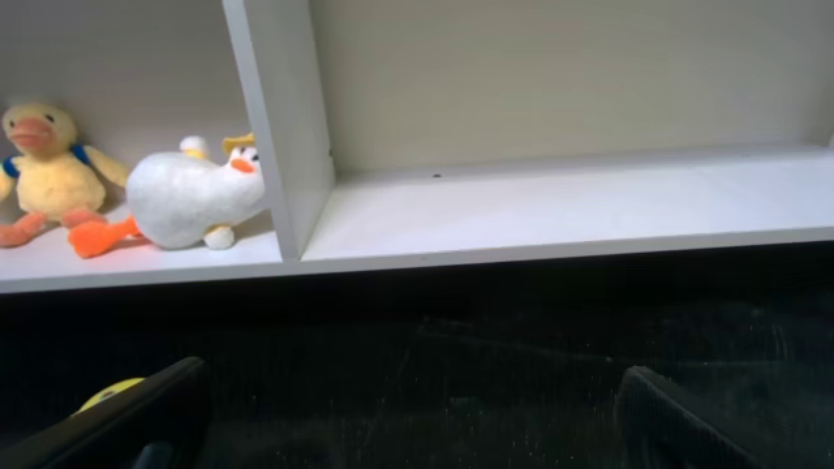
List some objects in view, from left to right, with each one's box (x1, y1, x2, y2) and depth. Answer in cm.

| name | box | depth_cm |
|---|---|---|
| yellow duck plush toy | [0, 104, 129, 248] | 38.0 |
| white duck plush toy | [69, 134, 265, 258] | 31.4 |

